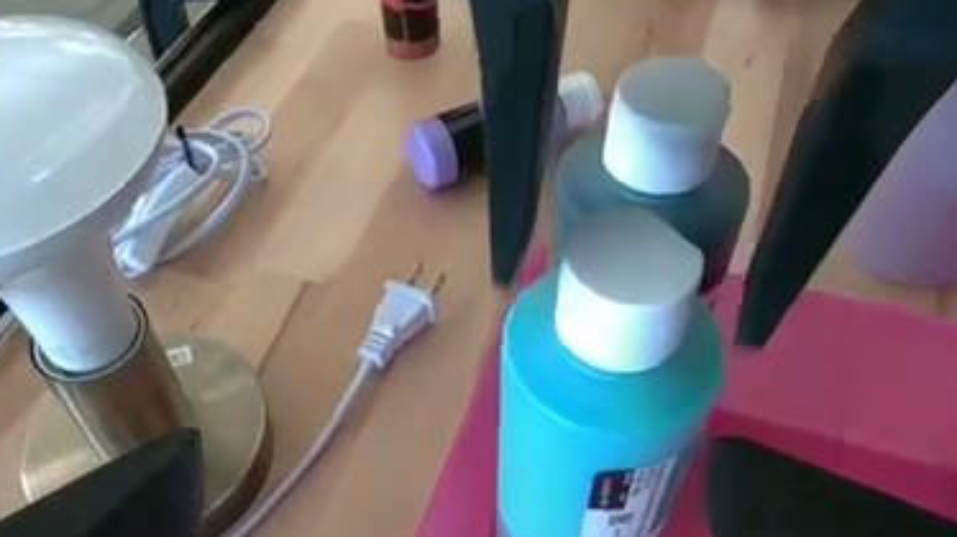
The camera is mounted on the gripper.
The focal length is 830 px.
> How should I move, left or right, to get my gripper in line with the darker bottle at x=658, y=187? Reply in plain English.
Right!
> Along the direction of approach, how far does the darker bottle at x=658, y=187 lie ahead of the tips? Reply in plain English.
Close to 10.5cm.
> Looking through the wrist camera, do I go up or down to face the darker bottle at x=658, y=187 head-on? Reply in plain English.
Go up.
